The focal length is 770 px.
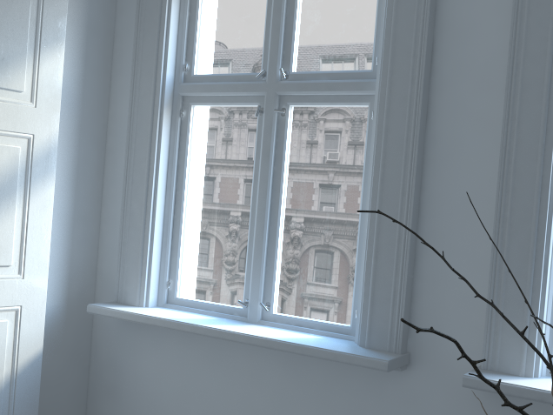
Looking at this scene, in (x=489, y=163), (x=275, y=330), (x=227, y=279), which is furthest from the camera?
(x=227, y=279)

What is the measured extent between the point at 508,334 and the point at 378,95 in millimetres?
1016

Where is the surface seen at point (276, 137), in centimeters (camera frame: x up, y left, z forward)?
(31, 0, 336)

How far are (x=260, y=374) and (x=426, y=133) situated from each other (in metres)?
1.23

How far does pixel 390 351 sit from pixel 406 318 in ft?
0.46

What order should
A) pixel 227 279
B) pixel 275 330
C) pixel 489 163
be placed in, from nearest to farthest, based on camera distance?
pixel 489 163, pixel 275 330, pixel 227 279

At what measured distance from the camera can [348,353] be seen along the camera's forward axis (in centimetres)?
287

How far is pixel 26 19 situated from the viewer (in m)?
3.10

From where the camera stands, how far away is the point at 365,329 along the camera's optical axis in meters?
3.01

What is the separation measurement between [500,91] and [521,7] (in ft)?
0.98

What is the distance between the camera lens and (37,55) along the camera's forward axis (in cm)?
315

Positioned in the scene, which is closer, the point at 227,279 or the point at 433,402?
the point at 433,402

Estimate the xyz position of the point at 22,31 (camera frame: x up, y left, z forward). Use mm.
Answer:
(715, 1035, 3088)

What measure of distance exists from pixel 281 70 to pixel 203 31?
0.51 metres

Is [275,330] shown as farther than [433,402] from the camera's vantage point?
Yes

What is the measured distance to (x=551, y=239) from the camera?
2.73 metres

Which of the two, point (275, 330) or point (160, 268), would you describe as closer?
point (275, 330)

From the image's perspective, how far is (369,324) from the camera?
3.00 metres

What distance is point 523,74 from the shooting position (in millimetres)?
2759

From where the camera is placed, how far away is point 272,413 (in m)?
3.27

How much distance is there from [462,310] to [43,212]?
174 centimetres

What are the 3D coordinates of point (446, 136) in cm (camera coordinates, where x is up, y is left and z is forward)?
(27, -64, 295)

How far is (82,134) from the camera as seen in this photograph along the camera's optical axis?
362 cm
